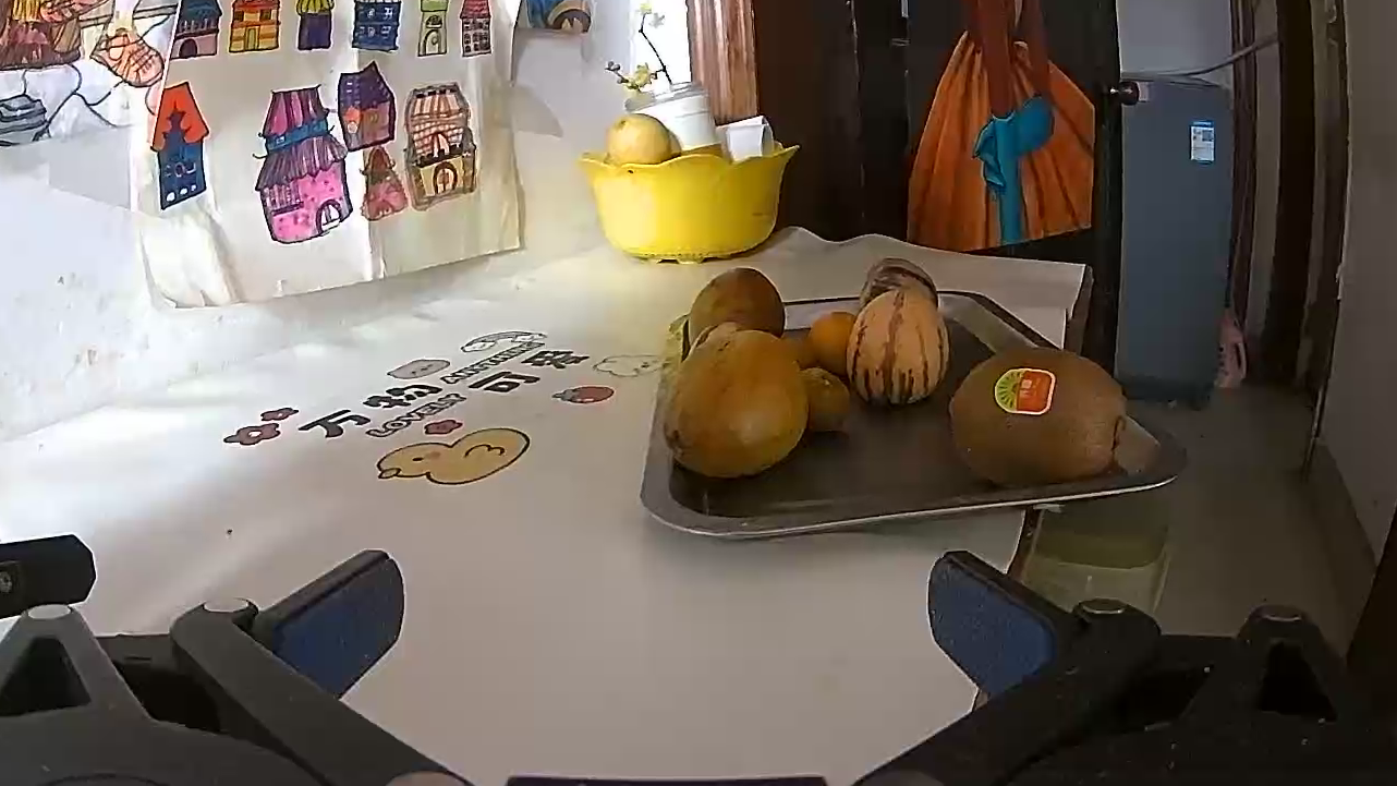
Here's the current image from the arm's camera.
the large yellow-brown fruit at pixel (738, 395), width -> 5.5 cm
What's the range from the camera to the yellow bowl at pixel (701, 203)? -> 71.1 cm
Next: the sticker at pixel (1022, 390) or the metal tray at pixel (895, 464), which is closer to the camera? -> the sticker
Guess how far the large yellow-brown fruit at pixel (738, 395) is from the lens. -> 29.7 cm
